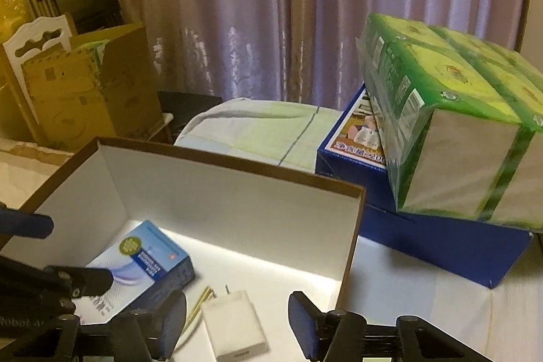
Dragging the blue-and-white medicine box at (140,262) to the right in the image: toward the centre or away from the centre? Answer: Toward the centre
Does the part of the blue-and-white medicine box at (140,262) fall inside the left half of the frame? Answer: Yes
